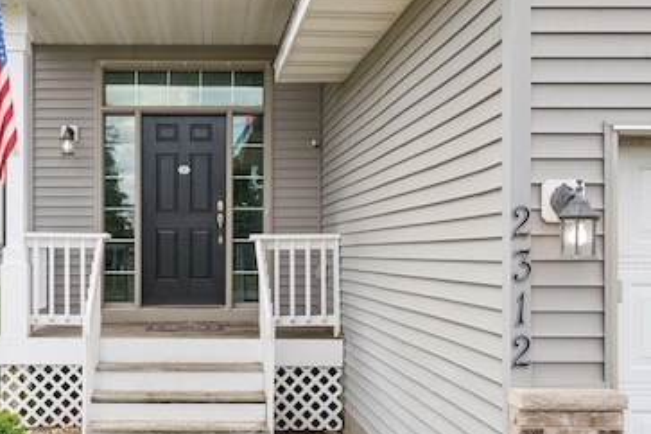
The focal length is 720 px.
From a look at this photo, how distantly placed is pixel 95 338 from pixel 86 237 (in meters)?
0.80

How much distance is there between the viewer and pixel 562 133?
2.67m

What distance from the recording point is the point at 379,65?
4.62 meters

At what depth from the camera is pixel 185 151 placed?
664cm

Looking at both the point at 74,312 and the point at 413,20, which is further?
the point at 74,312

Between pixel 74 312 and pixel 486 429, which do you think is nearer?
pixel 486 429

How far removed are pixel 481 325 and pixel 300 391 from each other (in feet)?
11.1

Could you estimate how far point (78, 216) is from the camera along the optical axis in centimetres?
633

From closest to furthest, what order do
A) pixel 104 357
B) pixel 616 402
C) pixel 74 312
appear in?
pixel 616 402, pixel 104 357, pixel 74 312

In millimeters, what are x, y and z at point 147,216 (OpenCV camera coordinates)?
(-1653, -11, 6531)

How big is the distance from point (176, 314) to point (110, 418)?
1697mm

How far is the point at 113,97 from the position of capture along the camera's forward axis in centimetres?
657

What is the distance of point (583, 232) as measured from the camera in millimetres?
2512

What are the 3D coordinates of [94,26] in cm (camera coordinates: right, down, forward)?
(-195, -162, 595)

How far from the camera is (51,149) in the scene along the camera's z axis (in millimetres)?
6349

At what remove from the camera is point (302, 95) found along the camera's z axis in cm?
680

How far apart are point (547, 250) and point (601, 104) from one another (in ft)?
1.81

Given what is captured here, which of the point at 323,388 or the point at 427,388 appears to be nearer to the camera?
the point at 427,388

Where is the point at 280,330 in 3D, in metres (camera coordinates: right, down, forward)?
(-0.38, 0.96, 6.03)

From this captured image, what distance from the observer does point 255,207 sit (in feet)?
22.1

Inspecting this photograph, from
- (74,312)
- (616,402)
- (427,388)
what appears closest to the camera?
(616,402)

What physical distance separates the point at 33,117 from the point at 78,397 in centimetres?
256

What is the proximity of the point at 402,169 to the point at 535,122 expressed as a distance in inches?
58.0
